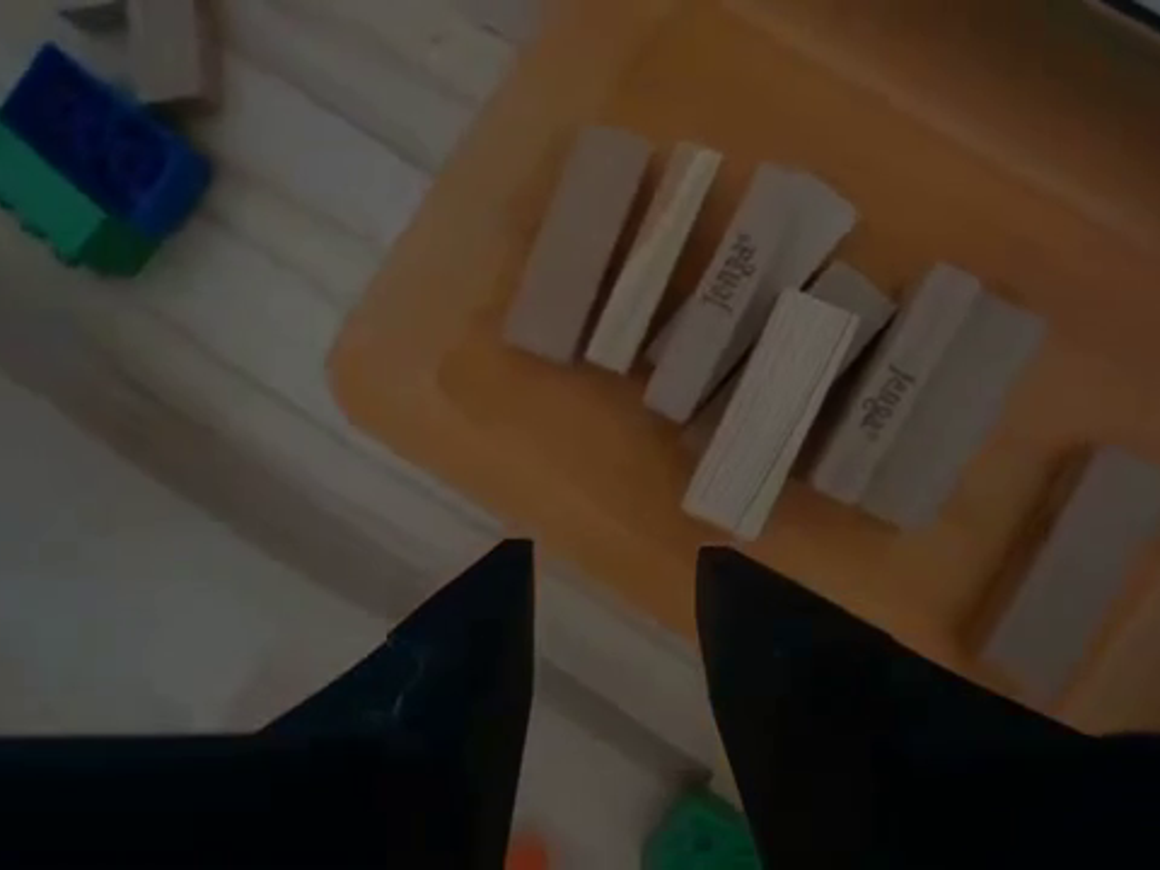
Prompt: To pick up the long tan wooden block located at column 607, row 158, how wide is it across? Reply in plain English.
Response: Maybe 2.3cm.

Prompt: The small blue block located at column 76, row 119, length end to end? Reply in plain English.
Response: Roughly 6.9cm at its longest.

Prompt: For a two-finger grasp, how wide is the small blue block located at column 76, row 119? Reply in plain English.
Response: Around 3.4cm, I'd say.

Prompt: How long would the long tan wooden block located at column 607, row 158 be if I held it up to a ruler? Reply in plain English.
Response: around 7.4cm

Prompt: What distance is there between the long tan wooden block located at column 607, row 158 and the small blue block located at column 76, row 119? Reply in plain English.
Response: Approximately 17.9cm.

